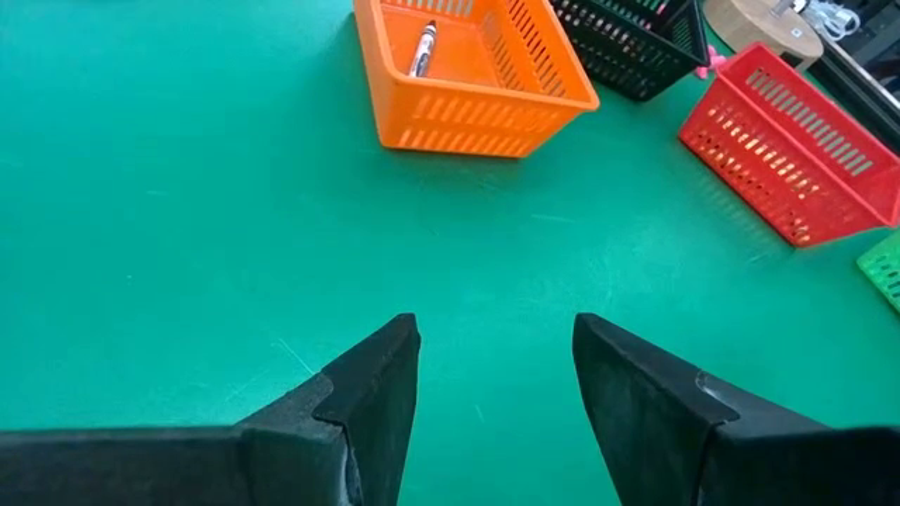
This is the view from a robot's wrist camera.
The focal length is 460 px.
**Move the end effector until it points at the orange basket located at (464, 70) — how far in each direction, sideways and vertical?**
left: 0.1 inches, then up: 2.7 inches

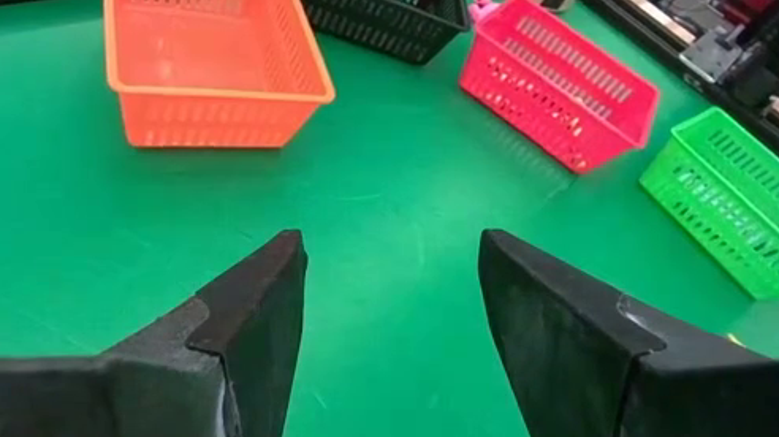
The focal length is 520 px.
**Move the end effector until it points at the orange tray located at (211, 32) — how far in each direction, sideways and vertical?**
left: 4.2 inches, then up: 0.8 inches

